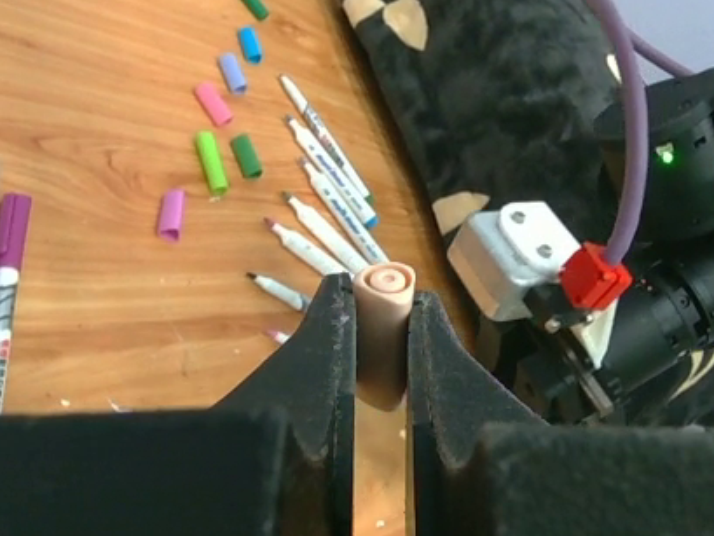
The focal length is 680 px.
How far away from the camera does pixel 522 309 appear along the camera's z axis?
27.5 centimetres

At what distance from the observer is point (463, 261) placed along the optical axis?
0.932 ft

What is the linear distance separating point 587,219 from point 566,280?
29.6cm

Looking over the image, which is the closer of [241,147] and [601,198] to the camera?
[241,147]

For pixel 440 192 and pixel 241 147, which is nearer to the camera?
pixel 241 147

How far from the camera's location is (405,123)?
2.054 feet

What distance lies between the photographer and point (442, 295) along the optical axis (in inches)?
23.17

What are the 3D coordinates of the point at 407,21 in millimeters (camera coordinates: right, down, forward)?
(49, -237, 639)

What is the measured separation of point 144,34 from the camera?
45.6 centimetres

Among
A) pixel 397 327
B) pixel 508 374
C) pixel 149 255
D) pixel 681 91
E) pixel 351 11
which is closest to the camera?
pixel 397 327

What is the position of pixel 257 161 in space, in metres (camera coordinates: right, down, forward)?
(-0.067, -0.073, 0.464)

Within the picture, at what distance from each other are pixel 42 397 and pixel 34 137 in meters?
0.138

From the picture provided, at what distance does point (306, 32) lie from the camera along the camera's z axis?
25.21 inches

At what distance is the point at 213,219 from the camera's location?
1.388 ft

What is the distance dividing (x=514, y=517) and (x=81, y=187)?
14.35 inches

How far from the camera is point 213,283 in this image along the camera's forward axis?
397 mm

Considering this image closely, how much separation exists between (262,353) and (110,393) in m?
0.101

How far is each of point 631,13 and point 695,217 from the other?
64.4cm

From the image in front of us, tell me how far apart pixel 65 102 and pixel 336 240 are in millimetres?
198

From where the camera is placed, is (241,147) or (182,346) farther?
(241,147)

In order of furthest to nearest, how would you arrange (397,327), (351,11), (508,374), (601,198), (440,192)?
1. (351,11)
2. (440,192)
3. (601,198)
4. (508,374)
5. (397,327)

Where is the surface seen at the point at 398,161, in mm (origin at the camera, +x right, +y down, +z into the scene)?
(41, -103, 653)

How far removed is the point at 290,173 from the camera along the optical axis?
50.6 cm
